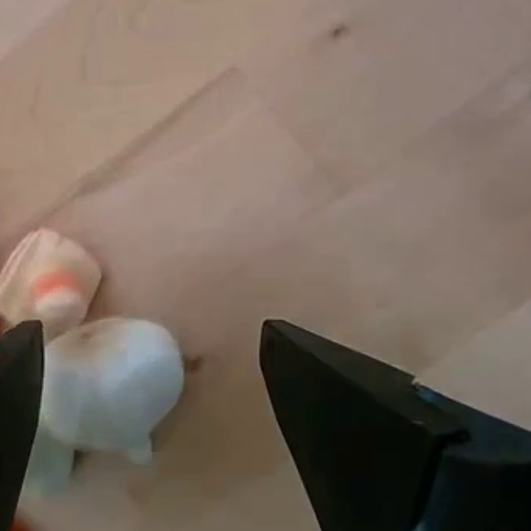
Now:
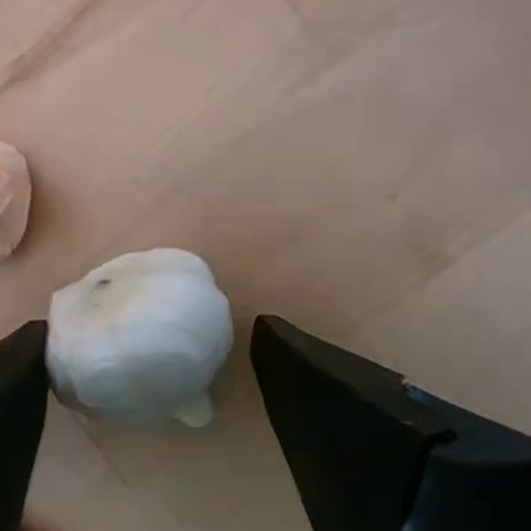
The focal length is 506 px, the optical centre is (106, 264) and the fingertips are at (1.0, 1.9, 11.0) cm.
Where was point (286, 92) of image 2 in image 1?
[300, 214]
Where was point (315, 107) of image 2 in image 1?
[324, 228]
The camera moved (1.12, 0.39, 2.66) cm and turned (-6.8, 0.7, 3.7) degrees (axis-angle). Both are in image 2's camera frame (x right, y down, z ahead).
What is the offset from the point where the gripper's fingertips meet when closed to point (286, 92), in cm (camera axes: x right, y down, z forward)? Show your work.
Same point in image 1: (300, 214)
Lens distortion: small
Corrected for the turn = (300, 214) rotated by (6.8, -0.7, -3.7) degrees = (291, 140)
Disparity in y = 140 - 92 = 48 px
Pixels from centre = 140 - 264 = -124 px
Depth = (focal length × move down - pixels from centre × move ahead) / disparity = (506 × 0.39 - (-124) × 2.66) / 48 = (197.34 - (-329.84)) / 48 = 527.18 / 48 = 11.0 cm
Right of the camera = (x - centre x) × depth / focal length = (286 - 106) × 11.0 / 506 = 3.9 cm
Down from the camera = (y - centre y) × depth / focal length = (92 - 264) × 11.0 / 506 = -3.7 cm
Offset = (right, down, depth) - fingertips = (3.9, -3.7, 11.0) - (1.0, 1.9, 11.0) = (2.9, -5.6, 0.0) cm
Is that point where the fingertips would close? no
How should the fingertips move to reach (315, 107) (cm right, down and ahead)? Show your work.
Same point in image 1: (324, 228)
Lens distortion: small
Corrected for the turn = (324, 228) rotated by (6.8, -0.7, -3.7) degrees = (316, 153)
Disparity in y = 153 - 107 = 46 px
Pixels from centre = 153 - 264 = -111 px
Depth = (focal length × move down - pixels from centre × move ahead) / disparity = (506 × 0.39 - (-111) × 2.66) / 46 = (197.34 - (-295.26)) / 46 = 492.6 / 46 = 10.7 cm
Right of the camera = (x - centre x) × depth / focal length = (315 - 106) × 10.7 / 506 = 4.4 cm
Down from the camera = (y - centre y) × depth / focal length = (107 - 264) × 10.7 / 506 = -3.3 cm
Offset = (right, down, depth) - fingertips = (4.4, -3.3, 10.7) - (1.0, 1.9, 11.0) = (3.4, -5.2, -0.3) cm
Is that point where the fingertips would close? no
